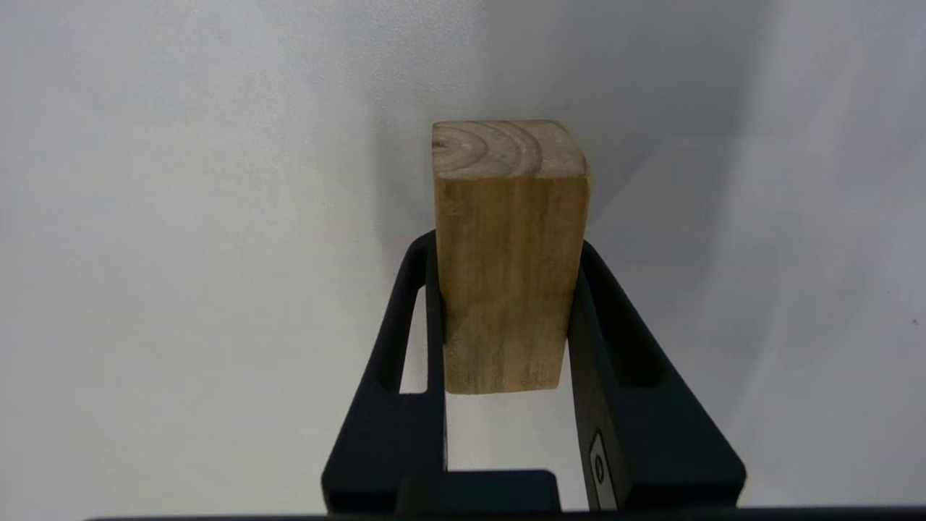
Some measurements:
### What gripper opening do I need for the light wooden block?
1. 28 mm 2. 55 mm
1

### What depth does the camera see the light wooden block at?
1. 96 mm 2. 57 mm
1

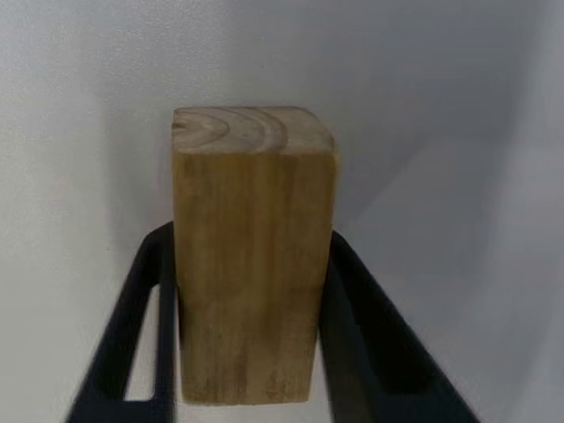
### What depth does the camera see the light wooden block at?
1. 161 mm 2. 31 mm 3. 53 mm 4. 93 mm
4

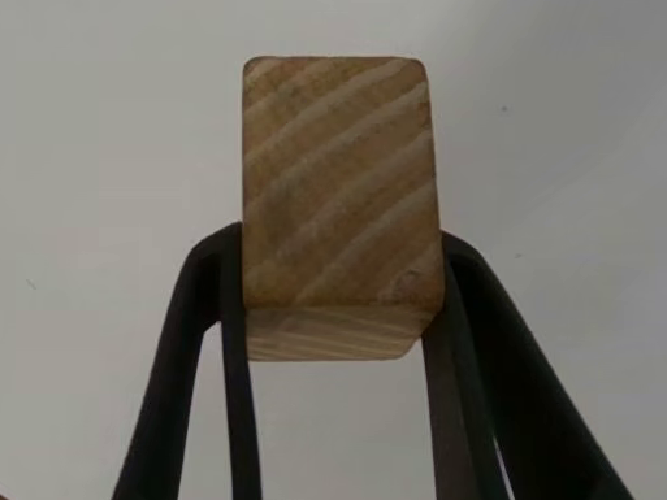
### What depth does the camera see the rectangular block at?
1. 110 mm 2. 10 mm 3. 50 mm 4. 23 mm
1

